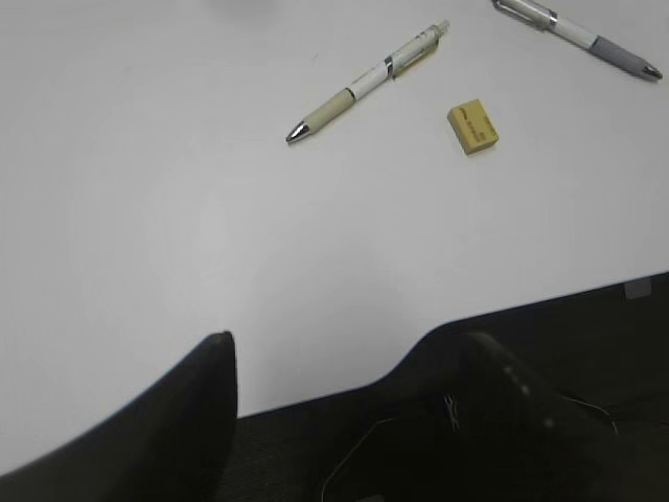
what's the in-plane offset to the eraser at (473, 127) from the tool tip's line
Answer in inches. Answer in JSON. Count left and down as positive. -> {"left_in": -3.4, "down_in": -0.7}
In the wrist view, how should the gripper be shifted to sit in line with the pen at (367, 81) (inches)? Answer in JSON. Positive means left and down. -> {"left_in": -0.7, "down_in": -1.8}
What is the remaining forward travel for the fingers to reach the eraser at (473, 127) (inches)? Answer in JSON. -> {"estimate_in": 9.6}
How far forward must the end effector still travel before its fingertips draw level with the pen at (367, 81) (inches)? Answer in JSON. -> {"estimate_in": 10.3}
